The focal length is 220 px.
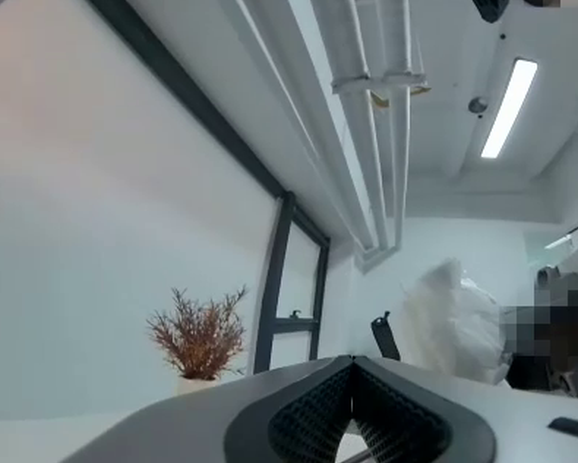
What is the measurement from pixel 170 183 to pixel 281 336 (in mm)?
1271

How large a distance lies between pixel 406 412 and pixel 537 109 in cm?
353.5

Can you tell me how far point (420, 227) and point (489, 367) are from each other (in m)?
3.279

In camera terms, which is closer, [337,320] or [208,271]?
[208,271]

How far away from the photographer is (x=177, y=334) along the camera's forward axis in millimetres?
424

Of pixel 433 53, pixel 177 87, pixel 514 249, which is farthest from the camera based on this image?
pixel 514 249

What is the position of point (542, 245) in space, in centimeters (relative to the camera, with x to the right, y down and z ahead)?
(355.3, 13.6, 185.8)

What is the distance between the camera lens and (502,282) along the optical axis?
6.613 ft

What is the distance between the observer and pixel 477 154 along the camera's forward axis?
8.001 feet

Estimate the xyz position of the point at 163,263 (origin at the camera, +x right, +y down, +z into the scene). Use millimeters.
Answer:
(-486, 113, 837)

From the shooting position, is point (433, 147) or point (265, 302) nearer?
point (265, 302)

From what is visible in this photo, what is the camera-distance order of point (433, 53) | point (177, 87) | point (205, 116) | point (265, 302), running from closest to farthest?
1. point (177, 87)
2. point (205, 116)
3. point (265, 302)
4. point (433, 53)

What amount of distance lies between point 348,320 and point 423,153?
2.588 m

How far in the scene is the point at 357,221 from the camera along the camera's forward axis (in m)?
2.375

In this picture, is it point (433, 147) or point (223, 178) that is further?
point (433, 147)

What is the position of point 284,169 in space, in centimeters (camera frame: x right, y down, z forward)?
(-3.4, -37.8, 135.4)

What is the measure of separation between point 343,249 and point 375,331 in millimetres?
962

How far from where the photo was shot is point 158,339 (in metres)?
0.423

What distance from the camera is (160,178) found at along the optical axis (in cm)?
83.0

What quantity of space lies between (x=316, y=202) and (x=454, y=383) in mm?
1657

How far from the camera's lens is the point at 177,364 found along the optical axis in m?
0.416

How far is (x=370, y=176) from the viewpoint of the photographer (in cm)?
155.9

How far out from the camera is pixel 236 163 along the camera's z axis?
3.978ft
